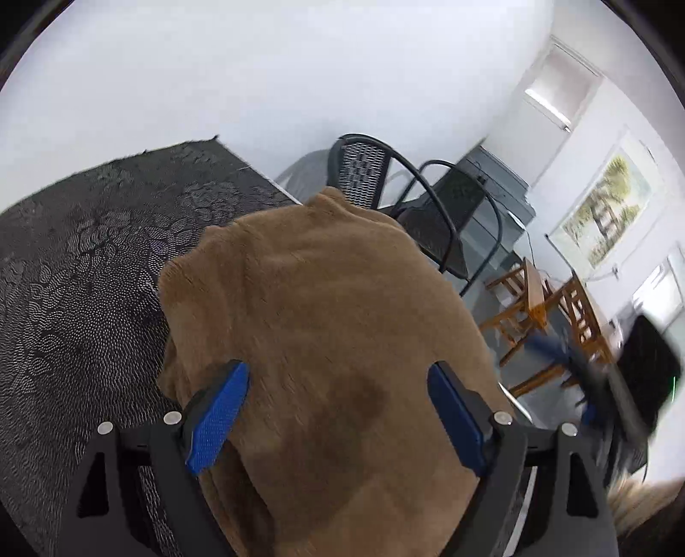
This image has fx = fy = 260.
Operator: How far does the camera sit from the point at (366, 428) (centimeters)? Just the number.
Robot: 11.6
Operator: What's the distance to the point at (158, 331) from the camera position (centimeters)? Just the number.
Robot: 17.8
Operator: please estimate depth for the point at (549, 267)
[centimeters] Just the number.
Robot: 222.7
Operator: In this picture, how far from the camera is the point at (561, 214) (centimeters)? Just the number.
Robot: 194.1
